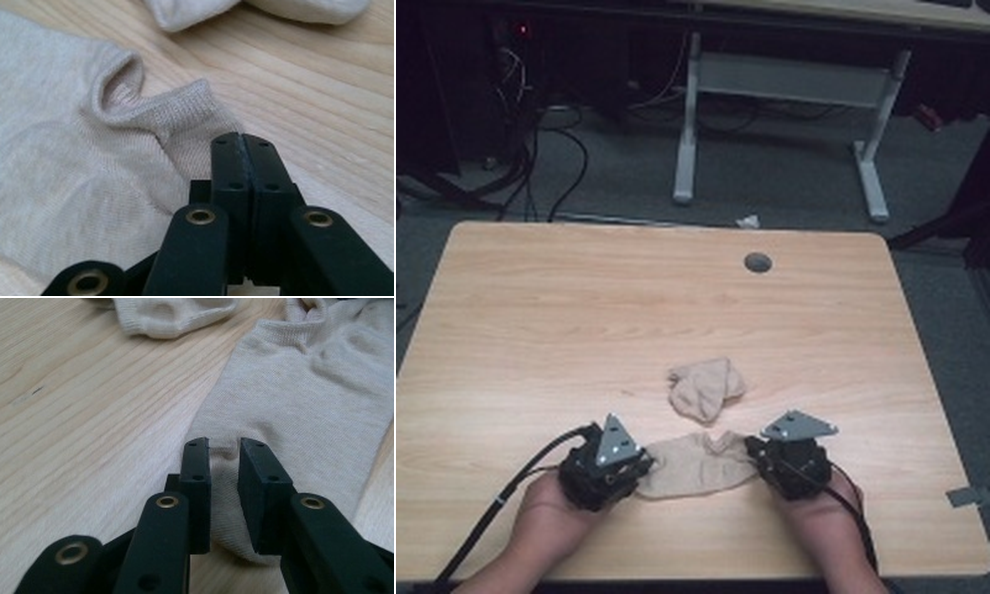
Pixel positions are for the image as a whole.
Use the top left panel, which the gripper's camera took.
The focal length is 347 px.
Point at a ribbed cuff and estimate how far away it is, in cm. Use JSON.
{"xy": [193, 99], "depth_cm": 10.2}
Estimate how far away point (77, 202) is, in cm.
9.0
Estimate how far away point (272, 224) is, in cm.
7.4
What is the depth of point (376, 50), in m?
0.142
